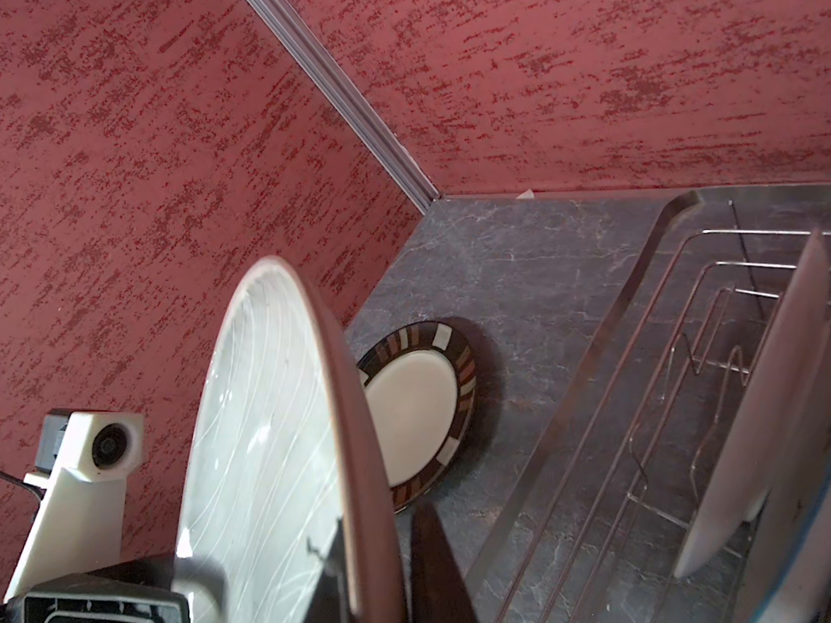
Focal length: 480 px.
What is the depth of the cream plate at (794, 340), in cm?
19.6
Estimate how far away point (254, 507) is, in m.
0.181
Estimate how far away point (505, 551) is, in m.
0.390
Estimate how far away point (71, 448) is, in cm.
24.6
